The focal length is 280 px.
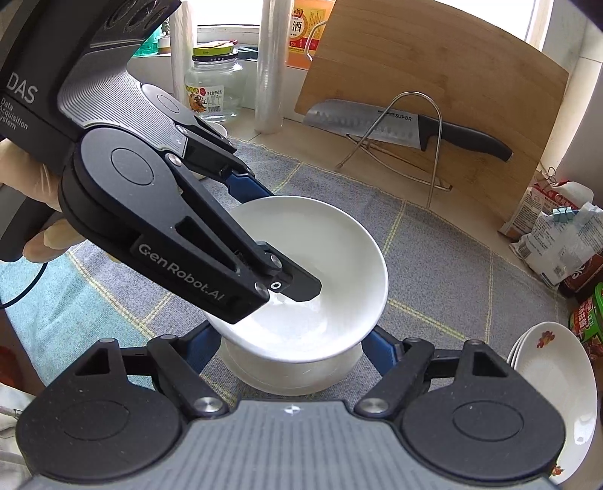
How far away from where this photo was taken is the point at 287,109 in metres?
0.480

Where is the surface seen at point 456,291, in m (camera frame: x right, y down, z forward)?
(0.187, 0.038, 0.277)

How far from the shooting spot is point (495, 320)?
0.256 metres

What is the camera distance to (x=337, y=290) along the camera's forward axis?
0.170 m

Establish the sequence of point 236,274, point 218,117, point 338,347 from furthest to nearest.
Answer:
point 218,117
point 338,347
point 236,274

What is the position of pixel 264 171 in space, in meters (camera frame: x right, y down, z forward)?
(-0.037, -0.119, 0.368)

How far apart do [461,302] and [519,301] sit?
0.359 feet

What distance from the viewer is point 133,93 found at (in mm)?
106

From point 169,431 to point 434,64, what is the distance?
0.424 meters

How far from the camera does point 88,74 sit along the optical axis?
0.229 feet

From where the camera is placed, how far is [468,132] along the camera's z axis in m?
0.266

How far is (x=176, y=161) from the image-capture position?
105 millimetres

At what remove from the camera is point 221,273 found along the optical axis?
88 mm

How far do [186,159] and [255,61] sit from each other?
17.23 inches

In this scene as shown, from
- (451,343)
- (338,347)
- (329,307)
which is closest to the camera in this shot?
(338,347)

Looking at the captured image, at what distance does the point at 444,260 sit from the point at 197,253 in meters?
0.308

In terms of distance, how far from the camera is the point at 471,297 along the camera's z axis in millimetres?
272

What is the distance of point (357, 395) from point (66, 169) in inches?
9.19

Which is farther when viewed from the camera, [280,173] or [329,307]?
[280,173]

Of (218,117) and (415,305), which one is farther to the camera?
(218,117)

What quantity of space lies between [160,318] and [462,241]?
0.372 m

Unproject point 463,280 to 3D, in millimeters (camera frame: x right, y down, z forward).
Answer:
(205, 26, 288)

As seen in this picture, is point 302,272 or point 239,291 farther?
point 302,272
